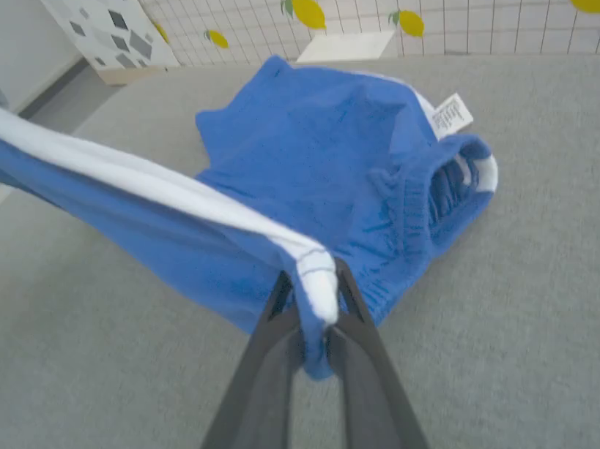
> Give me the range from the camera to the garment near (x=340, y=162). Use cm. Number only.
26.6
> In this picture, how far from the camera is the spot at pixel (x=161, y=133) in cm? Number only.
42.4
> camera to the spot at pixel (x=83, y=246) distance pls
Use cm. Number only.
34.5
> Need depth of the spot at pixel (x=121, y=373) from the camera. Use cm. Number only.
25.1
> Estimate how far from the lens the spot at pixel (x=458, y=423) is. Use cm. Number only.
16.7
